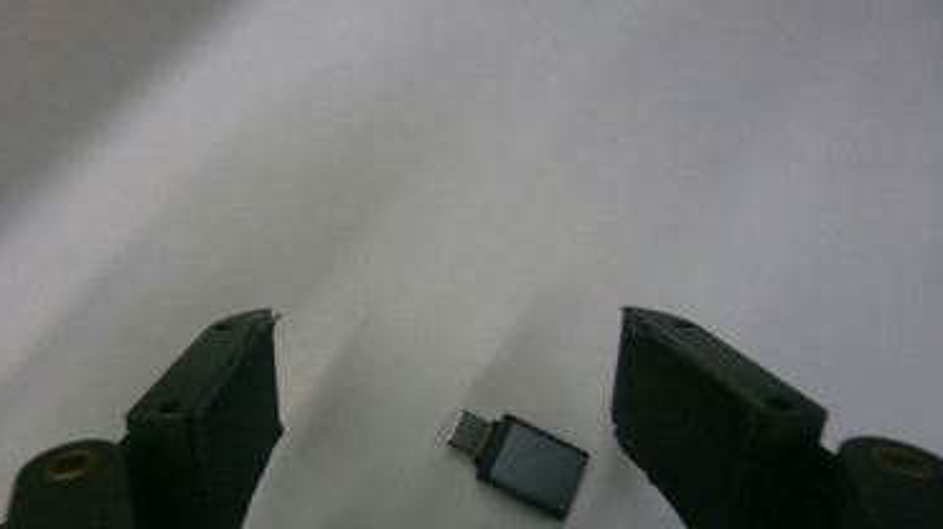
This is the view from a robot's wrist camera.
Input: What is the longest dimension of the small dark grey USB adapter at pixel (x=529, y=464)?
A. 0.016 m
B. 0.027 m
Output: B
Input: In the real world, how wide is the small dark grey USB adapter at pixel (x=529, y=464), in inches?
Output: 0.5 in
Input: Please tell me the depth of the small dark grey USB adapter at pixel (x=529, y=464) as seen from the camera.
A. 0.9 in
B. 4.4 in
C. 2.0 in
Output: B
